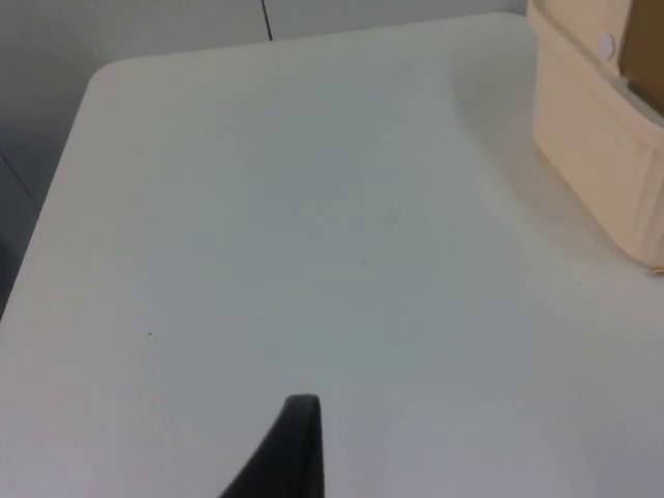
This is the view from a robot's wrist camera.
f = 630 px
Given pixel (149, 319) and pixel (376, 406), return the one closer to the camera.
Pixel (376, 406).

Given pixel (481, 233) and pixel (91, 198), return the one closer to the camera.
Pixel (481, 233).

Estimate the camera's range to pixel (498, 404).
Roughly 39.2 cm.

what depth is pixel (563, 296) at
Roughly 44.6 cm.

